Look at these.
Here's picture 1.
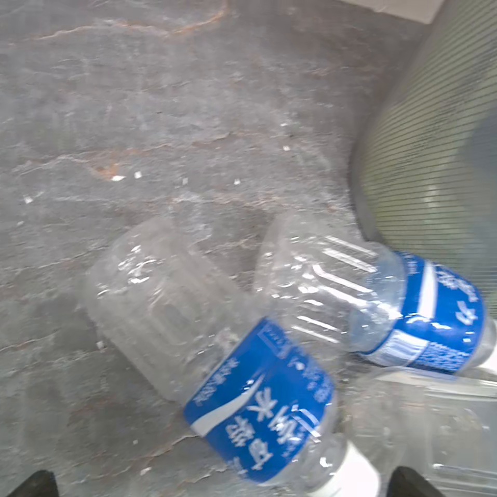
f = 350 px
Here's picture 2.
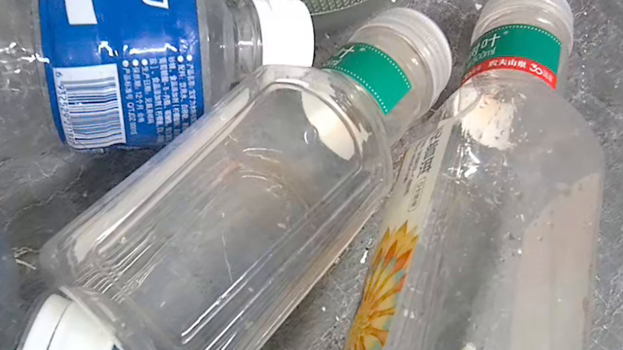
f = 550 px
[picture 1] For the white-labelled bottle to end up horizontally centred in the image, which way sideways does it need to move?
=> left
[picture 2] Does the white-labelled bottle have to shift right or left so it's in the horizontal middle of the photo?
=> right
